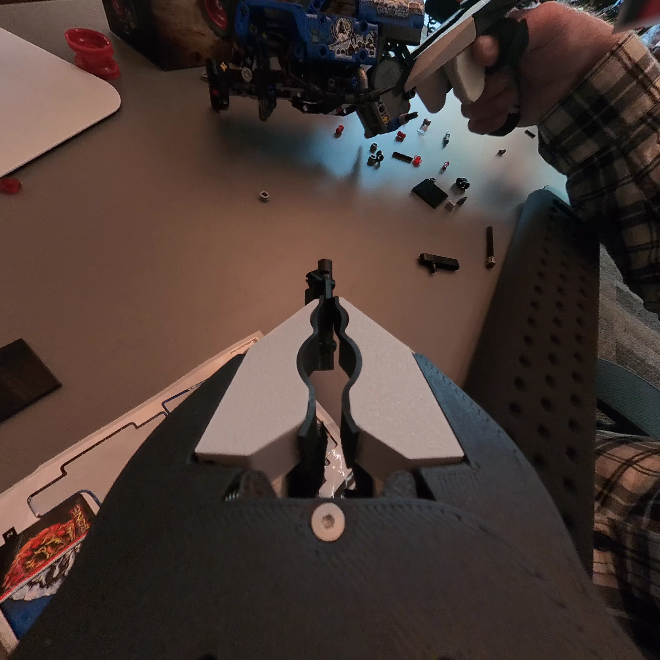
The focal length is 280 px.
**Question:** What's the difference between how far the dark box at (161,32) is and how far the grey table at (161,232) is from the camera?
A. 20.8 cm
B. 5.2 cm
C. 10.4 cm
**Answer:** B.

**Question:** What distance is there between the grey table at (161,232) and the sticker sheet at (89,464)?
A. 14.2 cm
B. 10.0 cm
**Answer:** A.

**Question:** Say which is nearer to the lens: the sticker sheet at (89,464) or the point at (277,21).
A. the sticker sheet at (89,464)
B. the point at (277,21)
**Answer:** A.

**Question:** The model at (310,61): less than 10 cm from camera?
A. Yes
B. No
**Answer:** B.

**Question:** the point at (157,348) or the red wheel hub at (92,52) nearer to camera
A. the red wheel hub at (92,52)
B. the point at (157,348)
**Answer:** B.

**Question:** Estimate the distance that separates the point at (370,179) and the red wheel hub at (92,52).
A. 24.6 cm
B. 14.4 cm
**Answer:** A.

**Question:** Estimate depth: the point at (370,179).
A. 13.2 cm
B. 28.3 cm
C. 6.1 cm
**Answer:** B.

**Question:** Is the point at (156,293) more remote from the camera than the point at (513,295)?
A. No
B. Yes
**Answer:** A.

